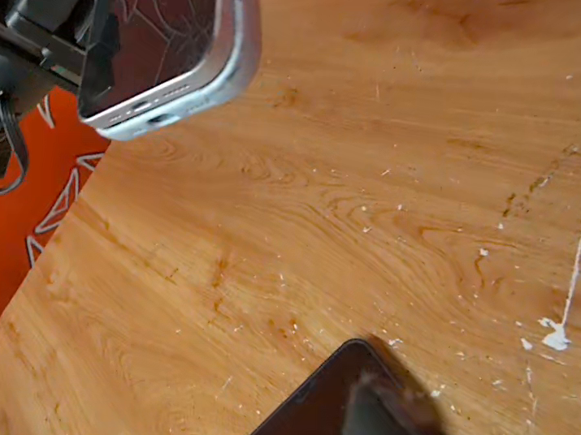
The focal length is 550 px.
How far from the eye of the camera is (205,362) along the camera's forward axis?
48.5 centimetres

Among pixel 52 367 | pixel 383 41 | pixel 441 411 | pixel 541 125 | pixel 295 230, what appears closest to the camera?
pixel 441 411

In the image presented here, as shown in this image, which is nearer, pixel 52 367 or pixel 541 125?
pixel 541 125

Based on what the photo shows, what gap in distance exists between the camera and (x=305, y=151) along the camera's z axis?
535 millimetres

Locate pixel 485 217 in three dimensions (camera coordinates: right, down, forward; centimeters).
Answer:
(11.4, -0.5, 42.0)

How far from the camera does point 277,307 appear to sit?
0.473 m

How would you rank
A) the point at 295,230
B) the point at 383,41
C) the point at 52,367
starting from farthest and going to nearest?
1. the point at 52,367
2. the point at 383,41
3. the point at 295,230

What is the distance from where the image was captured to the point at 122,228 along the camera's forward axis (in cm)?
64.2

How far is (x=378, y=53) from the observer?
54.5 cm

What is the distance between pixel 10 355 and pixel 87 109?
1.879ft

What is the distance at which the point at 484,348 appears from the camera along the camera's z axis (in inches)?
15.23

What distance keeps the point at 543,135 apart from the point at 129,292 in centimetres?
37.6

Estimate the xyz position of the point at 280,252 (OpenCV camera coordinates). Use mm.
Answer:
(-13, 26, 497)

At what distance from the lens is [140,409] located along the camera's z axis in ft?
1.634

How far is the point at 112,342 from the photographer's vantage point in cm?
55.7

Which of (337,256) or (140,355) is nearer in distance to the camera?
(337,256)

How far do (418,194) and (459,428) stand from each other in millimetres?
145

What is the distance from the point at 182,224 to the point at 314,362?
0.208 metres

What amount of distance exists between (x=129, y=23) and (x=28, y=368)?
0.547 metres

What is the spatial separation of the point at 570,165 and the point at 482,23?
0.143 meters

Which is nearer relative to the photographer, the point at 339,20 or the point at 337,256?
the point at 337,256

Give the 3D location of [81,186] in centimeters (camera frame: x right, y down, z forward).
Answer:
(-31.2, -3.6, 80.5)

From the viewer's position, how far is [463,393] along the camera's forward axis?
0.382m
